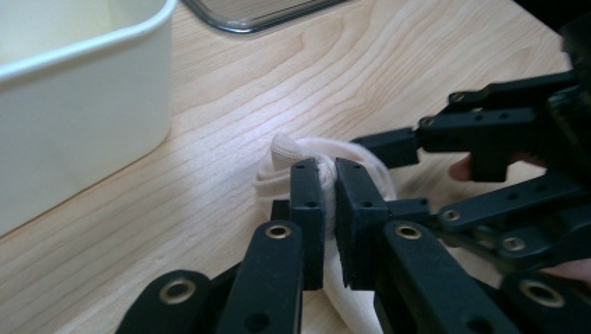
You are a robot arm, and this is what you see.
(1) Order pixel 340,132 and the sock at 279,149 by distance to the camera: which is closest?
Solution: the sock at 279,149
(2) Which one is more distant from the lens: pixel 89,260 or pixel 307,215?
Solution: pixel 89,260
(3) what's the real distance pixel 236,181 to the sock at 279,149
Answer in inches. No need to be exact.
Solution: 2 inches
